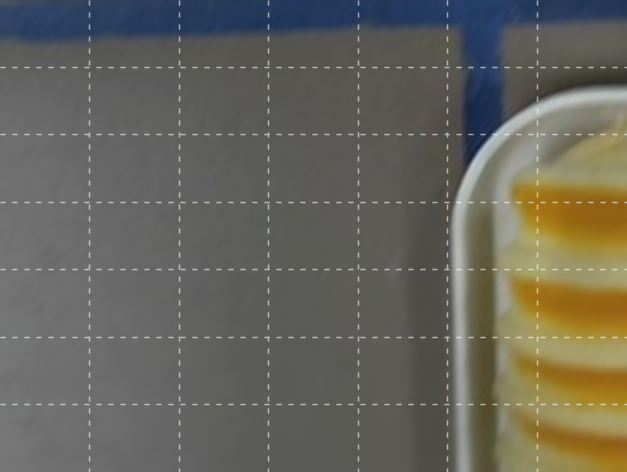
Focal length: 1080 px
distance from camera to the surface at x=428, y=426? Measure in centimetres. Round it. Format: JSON {"value_cm": 28}
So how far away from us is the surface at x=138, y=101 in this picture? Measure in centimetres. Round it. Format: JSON {"value_cm": 27}
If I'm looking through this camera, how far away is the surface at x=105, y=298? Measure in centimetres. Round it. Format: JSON {"value_cm": 28}
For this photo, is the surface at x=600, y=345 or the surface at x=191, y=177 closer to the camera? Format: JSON {"value": "surface at x=600, y=345"}
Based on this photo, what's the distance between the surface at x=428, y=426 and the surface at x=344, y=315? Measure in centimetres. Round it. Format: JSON {"value_cm": 4}
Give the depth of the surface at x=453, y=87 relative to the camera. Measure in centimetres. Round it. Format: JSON {"value_cm": 26}
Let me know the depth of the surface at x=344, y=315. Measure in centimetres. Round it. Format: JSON {"value_cm": 28}
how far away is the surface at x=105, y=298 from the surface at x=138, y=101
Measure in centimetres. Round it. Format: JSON {"value_cm": 5}
